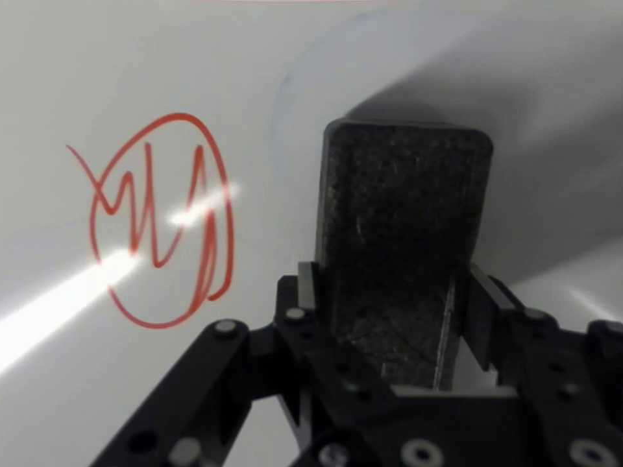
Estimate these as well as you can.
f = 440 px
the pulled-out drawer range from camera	no pulled-out drawer visible
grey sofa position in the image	no grey sofa in view
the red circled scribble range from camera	7.0 in
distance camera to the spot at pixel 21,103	6.7 in
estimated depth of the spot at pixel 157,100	6.5 in
